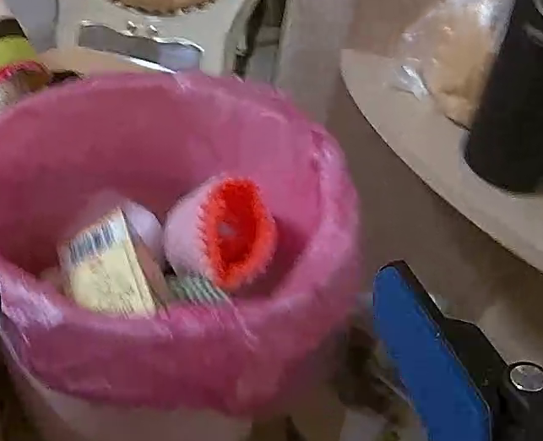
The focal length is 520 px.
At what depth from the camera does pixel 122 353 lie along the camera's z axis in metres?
0.20

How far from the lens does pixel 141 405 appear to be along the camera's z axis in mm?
217

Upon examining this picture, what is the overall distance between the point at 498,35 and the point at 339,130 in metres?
0.21

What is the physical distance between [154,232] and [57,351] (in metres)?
0.17

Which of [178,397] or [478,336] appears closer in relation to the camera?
[478,336]

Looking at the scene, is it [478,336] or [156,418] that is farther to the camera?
[156,418]

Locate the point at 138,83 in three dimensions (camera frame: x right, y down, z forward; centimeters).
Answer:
(-9.6, -9.9, 36.0)

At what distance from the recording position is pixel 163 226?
40.6 cm

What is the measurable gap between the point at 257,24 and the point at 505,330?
0.75 metres

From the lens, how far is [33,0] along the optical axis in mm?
2440

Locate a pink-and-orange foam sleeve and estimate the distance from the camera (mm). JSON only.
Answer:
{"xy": [222, 231], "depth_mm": 328}

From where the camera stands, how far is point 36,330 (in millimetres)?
195

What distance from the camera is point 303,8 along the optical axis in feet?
1.47

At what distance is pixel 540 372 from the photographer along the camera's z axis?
0.267 ft

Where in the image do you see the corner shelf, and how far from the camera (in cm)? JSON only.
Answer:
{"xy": [520, 243], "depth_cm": 28.7}

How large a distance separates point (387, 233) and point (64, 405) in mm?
411

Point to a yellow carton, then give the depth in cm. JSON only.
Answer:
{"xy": [111, 266], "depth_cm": 29.1}

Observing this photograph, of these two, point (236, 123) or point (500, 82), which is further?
point (236, 123)

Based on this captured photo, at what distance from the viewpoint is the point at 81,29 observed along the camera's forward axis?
1010mm

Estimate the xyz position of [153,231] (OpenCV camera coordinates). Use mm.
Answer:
(-84, 8, 368)
